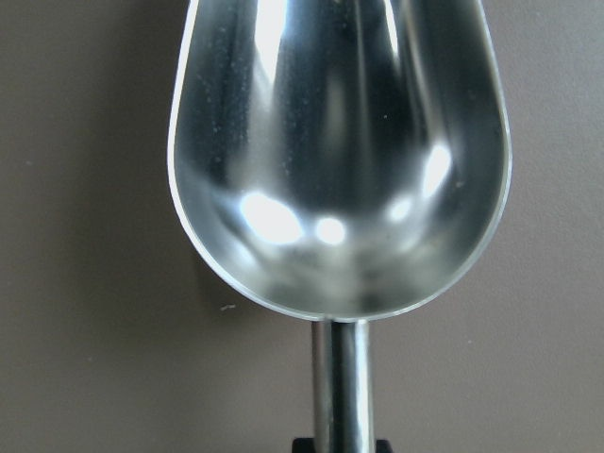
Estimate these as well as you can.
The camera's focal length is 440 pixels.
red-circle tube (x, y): not visible
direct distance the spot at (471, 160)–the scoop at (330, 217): 4.8 cm
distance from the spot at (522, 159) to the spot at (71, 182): 17.3 cm
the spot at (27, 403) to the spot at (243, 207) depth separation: 4.6 cm
